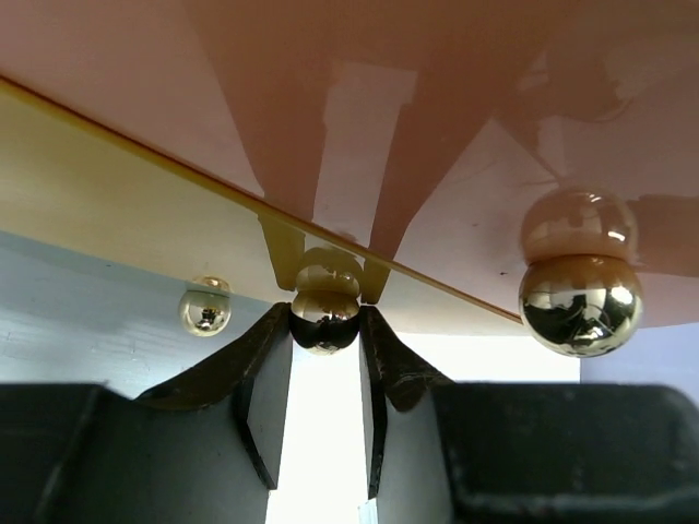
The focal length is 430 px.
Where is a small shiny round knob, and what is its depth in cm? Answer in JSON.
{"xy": [581, 302], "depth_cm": 8.0}
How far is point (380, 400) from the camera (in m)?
0.069
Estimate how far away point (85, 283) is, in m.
0.210
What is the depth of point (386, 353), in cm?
9.8
